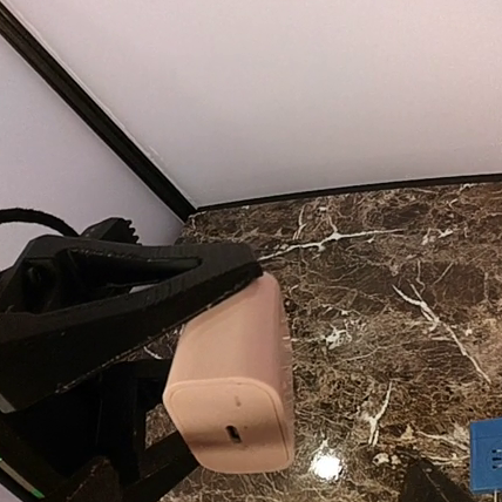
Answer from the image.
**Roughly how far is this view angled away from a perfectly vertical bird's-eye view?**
52 degrees.

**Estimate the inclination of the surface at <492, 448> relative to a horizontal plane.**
1 degree.

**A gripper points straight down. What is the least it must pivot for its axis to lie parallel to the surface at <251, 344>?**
48 degrees.

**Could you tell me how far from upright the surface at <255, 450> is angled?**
19 degrees.

